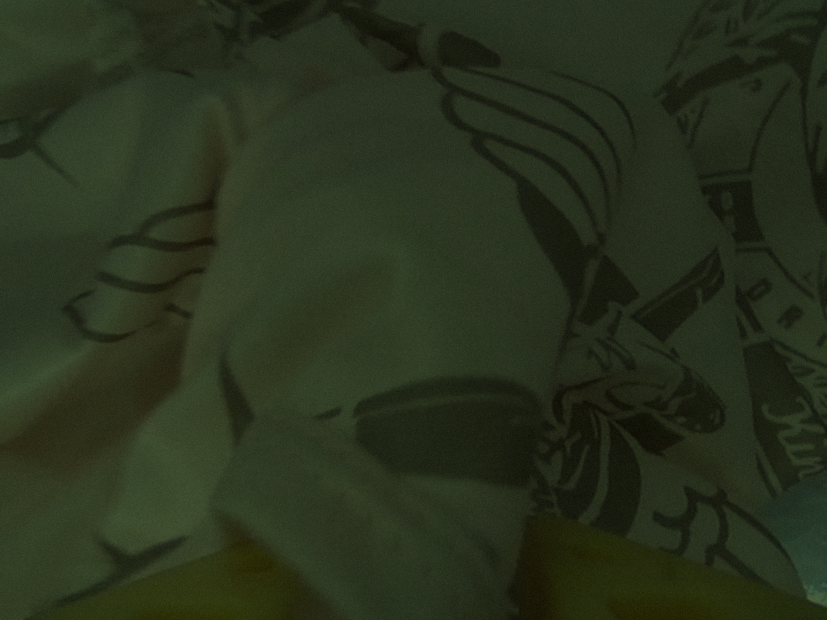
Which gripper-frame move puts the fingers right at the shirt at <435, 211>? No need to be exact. 0 cm right / 4 cm up / 1 cm forward
